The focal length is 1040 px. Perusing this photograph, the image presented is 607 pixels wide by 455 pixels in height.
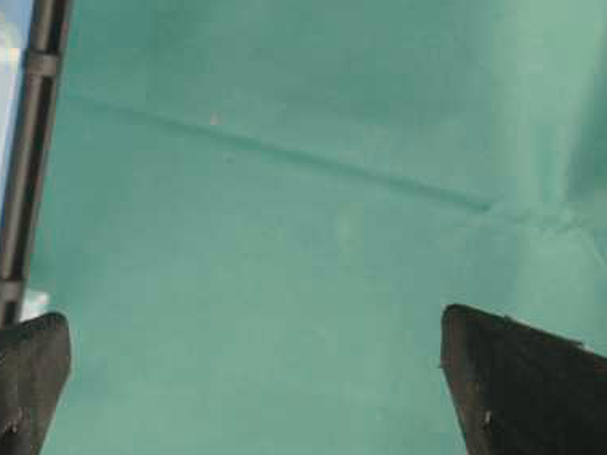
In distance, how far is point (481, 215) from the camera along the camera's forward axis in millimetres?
372

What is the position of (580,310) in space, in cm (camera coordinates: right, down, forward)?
(10.0, 3.0, 37.9)

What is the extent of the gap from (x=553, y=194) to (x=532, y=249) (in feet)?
0.067

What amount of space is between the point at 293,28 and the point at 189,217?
7.5 cm

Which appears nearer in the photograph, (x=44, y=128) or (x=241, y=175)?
(x=44, y=128)

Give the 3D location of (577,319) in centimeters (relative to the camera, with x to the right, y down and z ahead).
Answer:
(9.9, 3.3, 37.9)

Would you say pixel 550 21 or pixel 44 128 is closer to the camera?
pixel 44 128

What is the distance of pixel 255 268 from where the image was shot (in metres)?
0.377

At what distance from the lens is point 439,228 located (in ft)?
1.225

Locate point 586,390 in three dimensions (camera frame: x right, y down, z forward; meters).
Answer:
(0.030, 0.017, 0.110)

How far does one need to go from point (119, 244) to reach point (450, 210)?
0.119 m

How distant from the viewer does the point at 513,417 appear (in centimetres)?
12.8

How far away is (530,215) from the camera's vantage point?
1.221ft

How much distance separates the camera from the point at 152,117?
1.203ft

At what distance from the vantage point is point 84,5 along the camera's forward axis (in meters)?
0.360

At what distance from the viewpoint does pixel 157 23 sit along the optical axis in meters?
0.360

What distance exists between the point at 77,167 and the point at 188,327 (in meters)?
0.070

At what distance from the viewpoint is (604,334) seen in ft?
1.247

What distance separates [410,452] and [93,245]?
141 mm

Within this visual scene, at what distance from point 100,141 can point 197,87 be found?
40 mm
